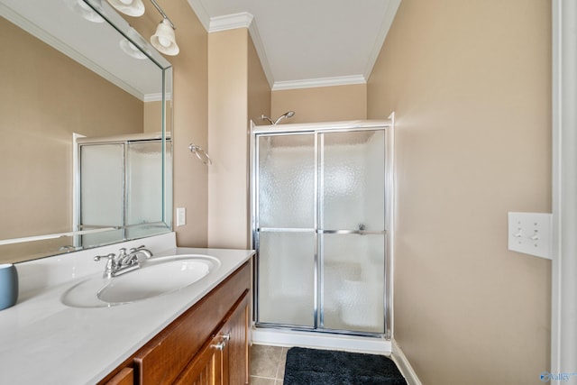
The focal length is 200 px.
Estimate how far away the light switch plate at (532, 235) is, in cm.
54.0
